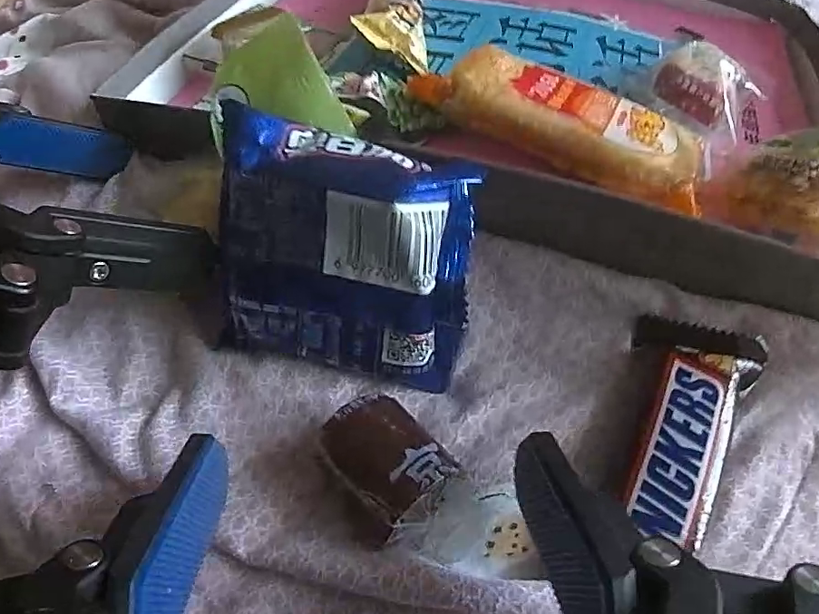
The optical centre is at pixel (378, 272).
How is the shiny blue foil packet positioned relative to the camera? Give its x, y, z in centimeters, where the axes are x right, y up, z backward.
[-0.7, 1.4, -12.8]
